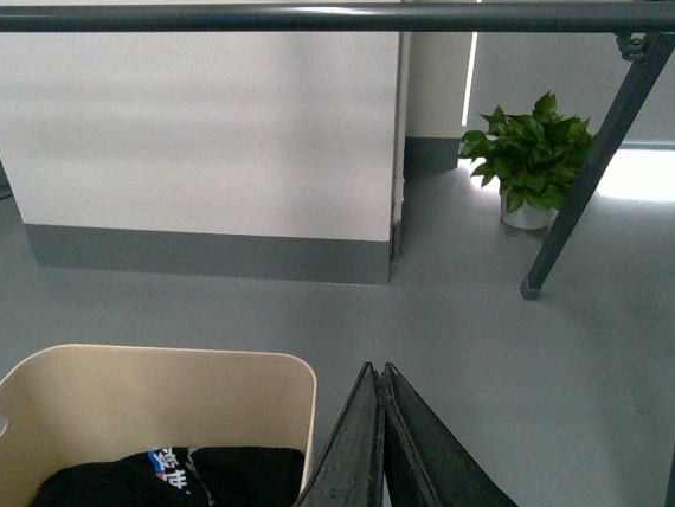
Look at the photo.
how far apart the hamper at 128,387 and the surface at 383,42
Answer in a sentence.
That's roughly 28.4 in.
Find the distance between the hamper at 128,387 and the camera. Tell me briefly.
Estimated at 23.8 in.
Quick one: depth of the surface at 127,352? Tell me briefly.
Around 22.7 in.
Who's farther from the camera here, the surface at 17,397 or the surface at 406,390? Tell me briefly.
Looks like the surface at 17,397.
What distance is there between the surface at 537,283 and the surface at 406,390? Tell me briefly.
Close to 41.2 in.
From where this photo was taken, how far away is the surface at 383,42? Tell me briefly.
Somewhere near 34.6 in.
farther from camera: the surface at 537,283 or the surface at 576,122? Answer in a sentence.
The surface at 576,122 is further away.
